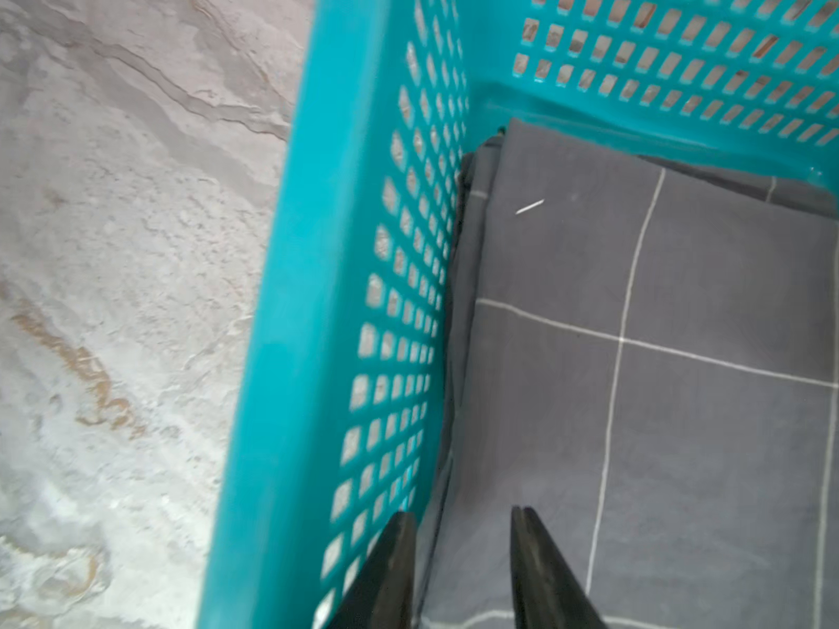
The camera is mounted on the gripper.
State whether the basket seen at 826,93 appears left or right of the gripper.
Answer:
right
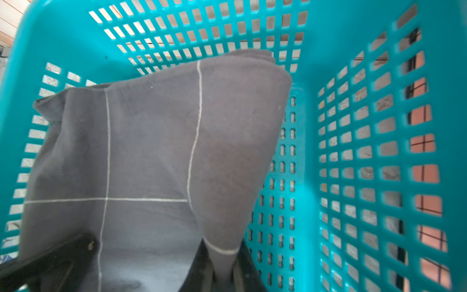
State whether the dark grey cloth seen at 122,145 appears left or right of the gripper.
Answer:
left
